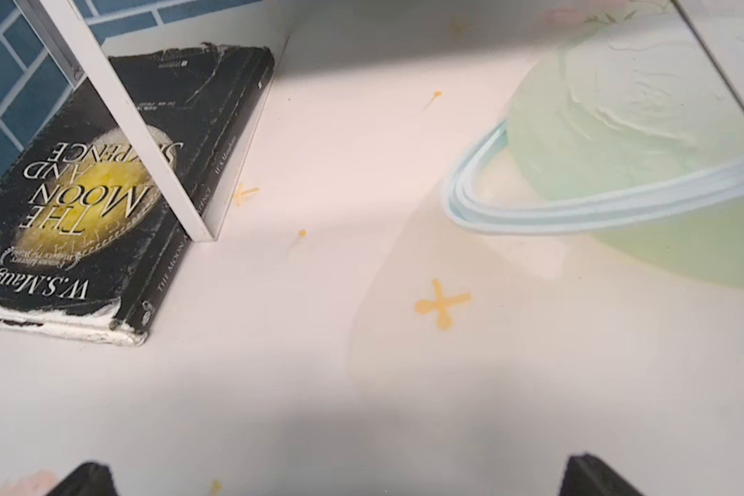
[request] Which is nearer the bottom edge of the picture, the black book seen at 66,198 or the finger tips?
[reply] The finger tips are closer to the bottom edge than the black book seen at 66,198.
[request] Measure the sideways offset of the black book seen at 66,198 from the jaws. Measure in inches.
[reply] To line the gripper up with the black book seen at 66,198, it needs to move 6.5in left.
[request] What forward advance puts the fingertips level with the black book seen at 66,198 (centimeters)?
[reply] The approach depth from the fingertips to the black book seen at 66,198 is about 19.4cm.
